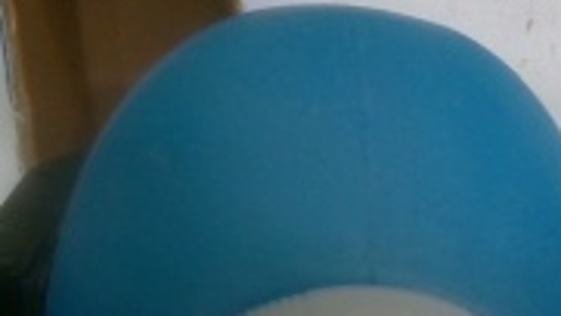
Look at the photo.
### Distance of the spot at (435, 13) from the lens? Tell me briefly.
About 17.9 inches.

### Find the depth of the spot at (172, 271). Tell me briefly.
Estimated at 2.7 inches.

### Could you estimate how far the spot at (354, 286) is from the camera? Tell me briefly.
Maybe 2.6 inches.

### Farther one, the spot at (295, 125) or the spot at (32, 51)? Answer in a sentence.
The spot at (32, 51) is further.

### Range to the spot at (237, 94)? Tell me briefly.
Close to 3.0 inches.

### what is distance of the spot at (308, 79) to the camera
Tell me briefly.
Looks like 3.0 inches.

